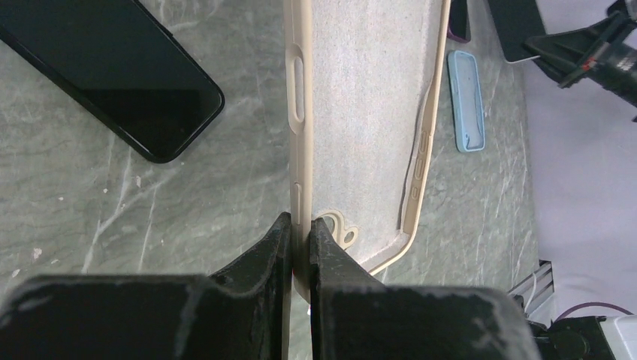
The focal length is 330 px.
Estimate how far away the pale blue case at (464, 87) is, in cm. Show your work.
Physical size ≈ 15.6 cm
Opposite edges: (461, 51), (472, 151)
Apparent size = √((472 - 461)² + (151 - 51)²) = 101 px
Depth = focal length · physical size / apparent size = 330 · 15.6 / 101 = 51.0 cm
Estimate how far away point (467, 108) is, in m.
0.50
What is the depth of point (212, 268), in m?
0.25
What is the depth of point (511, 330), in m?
0.03
